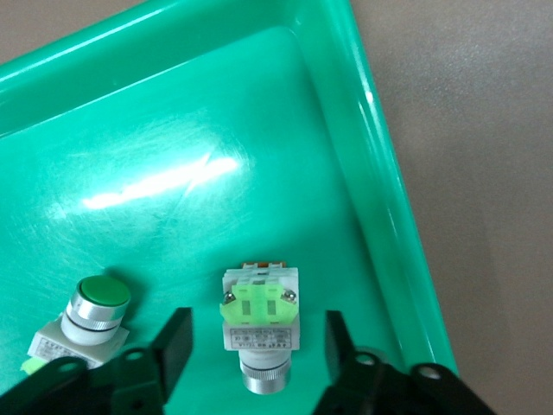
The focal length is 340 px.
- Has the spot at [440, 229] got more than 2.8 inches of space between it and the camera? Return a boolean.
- True
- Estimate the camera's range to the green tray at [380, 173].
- Approximately 5.9 inches
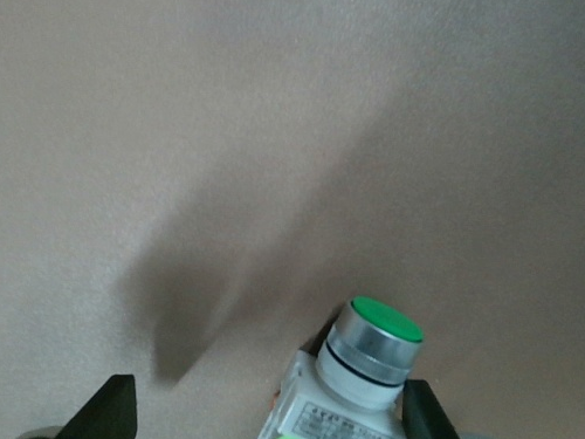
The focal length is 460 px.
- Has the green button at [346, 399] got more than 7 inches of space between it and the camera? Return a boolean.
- False
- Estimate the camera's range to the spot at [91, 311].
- Approximately 6.1 inches
